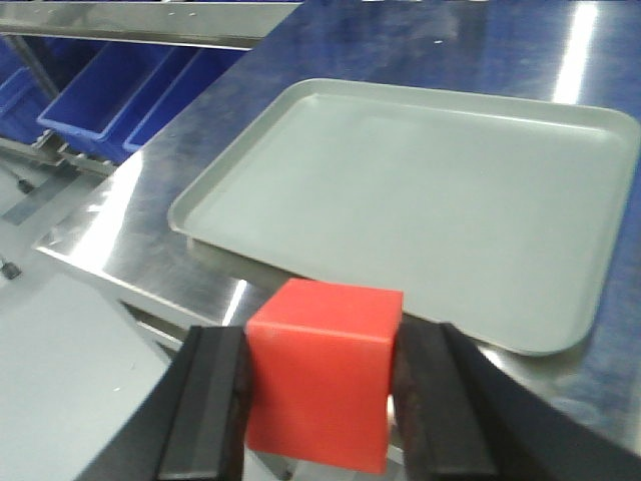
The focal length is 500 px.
The length of the red block located at (x=323, y=373) is about 4.5 cm.
The span of the red block located at (x=323, y=373) from edge to edge is 3.0 cm.
